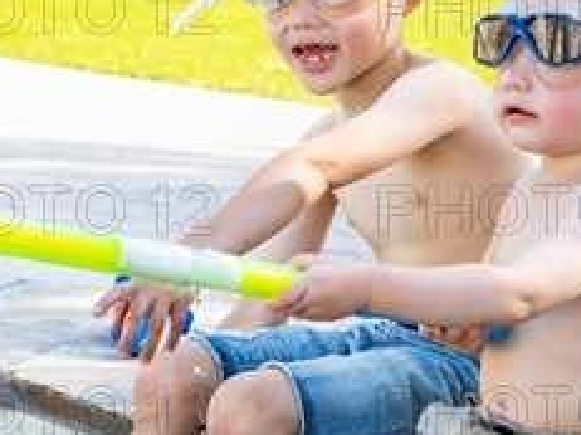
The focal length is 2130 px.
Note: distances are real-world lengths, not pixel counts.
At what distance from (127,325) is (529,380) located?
1.88 feet

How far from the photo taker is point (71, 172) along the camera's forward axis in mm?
7502

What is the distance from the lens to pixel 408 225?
11.5 ft

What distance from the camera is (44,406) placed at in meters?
4.08

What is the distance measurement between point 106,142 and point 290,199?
17.1 feet

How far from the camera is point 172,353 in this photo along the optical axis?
3.23 meters

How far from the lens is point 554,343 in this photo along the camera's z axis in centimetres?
305

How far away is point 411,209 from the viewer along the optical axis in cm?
354

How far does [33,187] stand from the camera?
7039 mm

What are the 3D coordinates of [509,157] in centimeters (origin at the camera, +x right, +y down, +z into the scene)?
(36, -10, 357)

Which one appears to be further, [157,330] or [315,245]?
[315,245]

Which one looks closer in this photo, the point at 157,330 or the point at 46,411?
the point at 157,330

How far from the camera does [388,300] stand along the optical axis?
271 cm

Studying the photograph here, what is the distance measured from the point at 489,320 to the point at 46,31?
10375mm

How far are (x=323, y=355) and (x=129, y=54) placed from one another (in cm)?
868

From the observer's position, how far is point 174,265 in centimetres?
225

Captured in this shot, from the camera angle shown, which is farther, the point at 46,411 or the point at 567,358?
the point at 46,411

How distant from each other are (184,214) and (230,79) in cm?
448

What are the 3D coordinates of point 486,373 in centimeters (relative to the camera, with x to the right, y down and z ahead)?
(28, 23, 312)

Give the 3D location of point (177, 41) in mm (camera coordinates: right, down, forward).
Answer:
(-668, -1040, 12631)

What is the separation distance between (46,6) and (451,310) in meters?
11.5
